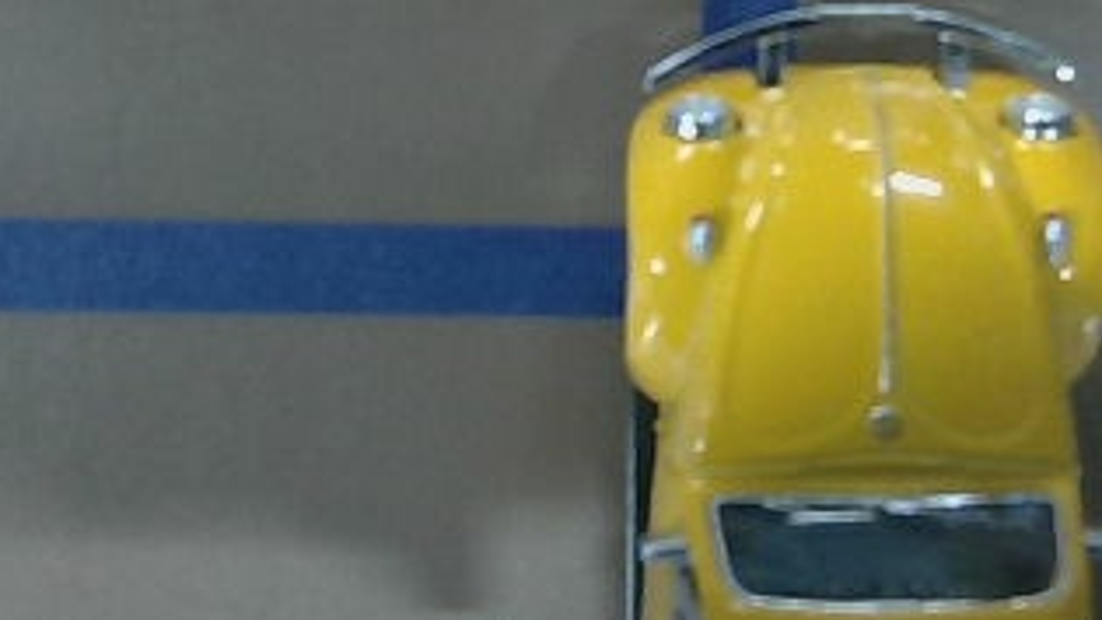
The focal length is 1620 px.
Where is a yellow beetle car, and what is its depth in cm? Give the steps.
Location: (872, 243)
Edges: (639, 490), (1076, 496)
Size in the image = sqrt((1076 - 639)^2 + (496 - 490)^2) = 437 px
Real size: about 3.9 cm
Depth = focal length * real size / size in the image = 1620 * 3.9 / 437 = 14.5 cm
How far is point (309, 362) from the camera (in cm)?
17.8
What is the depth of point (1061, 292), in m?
0.148
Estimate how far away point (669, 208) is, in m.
0.151
